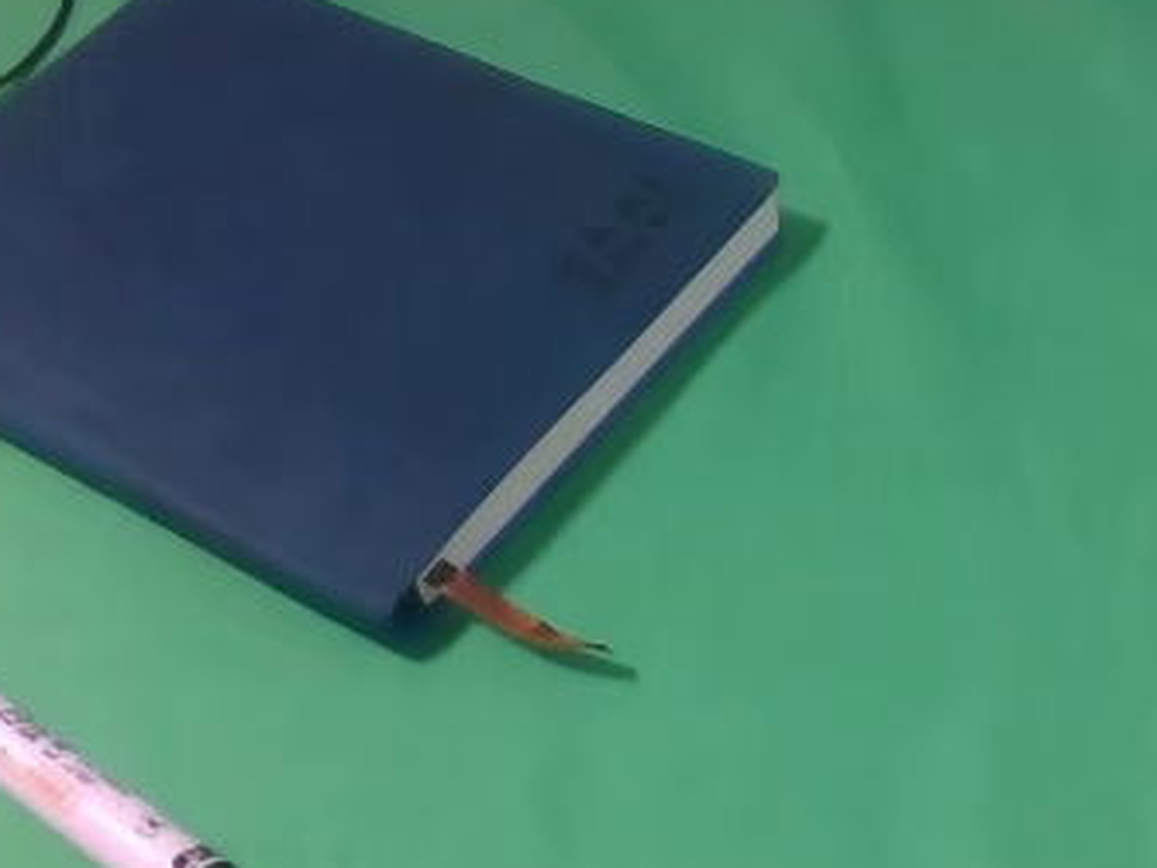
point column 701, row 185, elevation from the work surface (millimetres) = 19
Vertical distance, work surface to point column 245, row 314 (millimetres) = 16
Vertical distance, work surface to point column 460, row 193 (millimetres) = 17
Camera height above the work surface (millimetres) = 359
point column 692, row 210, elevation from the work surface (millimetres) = 18
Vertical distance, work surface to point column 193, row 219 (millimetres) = 16
